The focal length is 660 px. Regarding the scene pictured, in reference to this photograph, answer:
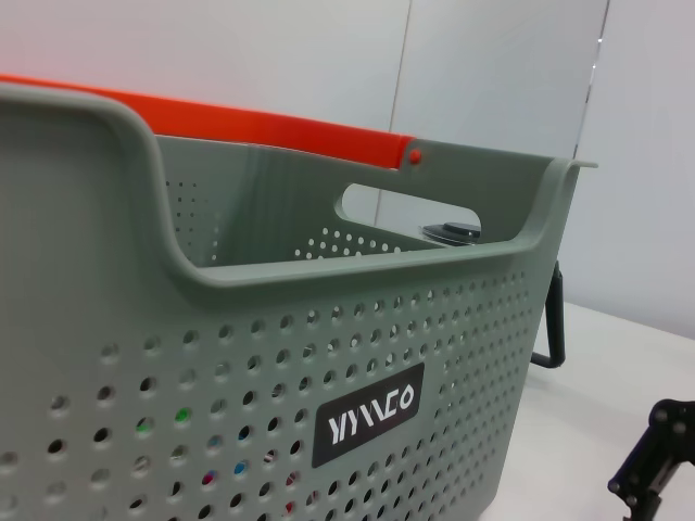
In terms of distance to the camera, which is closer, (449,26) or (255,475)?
(255,475)

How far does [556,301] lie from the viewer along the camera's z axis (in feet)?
1.803

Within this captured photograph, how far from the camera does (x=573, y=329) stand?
0.774 meters

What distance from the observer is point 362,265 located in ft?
0.620

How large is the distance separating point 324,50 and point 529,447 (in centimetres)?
34.0

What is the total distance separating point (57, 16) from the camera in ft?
1.232

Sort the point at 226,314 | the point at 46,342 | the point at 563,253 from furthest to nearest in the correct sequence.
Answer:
the point at 563,253 > the point at 226,314 > the point at 46,342

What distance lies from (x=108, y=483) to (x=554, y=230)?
23.2 cm

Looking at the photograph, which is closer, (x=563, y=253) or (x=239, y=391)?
(x=239, y=391)

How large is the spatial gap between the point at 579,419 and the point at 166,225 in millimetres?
456

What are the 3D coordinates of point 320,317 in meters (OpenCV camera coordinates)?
(-0.006, 0.015, 0.192)

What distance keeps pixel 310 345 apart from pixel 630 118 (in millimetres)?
813

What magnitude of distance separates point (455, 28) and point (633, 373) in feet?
1.244

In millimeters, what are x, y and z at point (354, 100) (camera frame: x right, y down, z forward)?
(12, -143, 575)

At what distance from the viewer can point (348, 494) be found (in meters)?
0.225

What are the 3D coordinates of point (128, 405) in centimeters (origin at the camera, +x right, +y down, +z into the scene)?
(-4.9, 3.2, 15.3)

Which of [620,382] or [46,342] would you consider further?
[620,382]

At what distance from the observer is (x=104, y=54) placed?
401 millimetres

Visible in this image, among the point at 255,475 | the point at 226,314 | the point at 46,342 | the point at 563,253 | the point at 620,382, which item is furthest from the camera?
the point at 563,253

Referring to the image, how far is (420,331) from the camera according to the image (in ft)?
0.774

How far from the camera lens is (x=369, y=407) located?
0.728 ft

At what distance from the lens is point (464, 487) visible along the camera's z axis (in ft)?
1.006

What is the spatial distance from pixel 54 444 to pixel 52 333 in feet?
0.087
